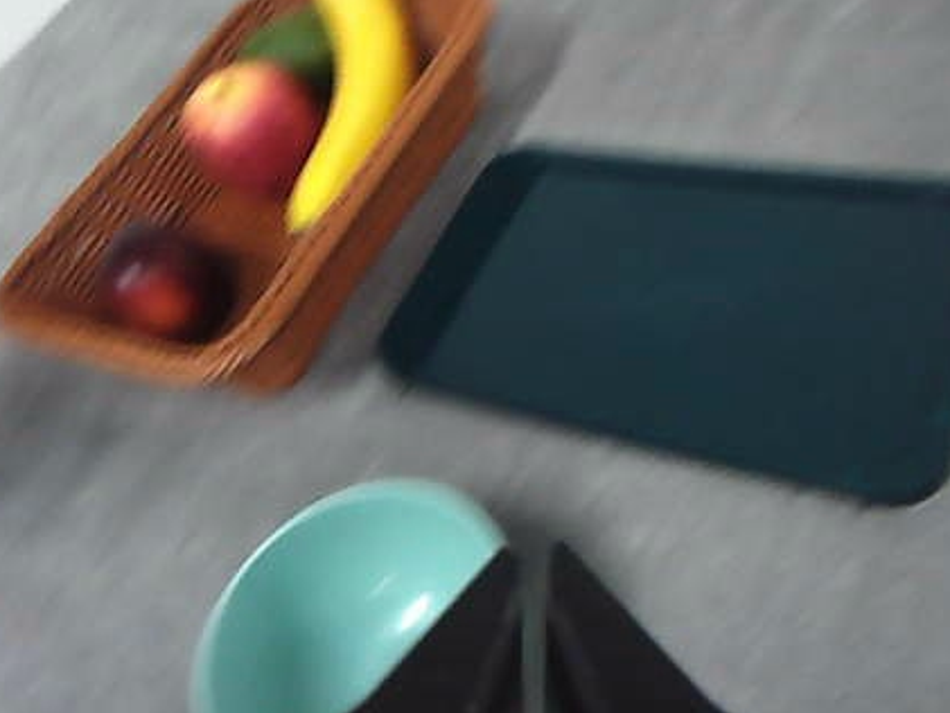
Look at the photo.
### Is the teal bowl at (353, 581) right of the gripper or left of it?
The teal bowl at (353, 581)? left.

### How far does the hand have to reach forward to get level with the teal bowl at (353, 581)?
About 9.4 in.

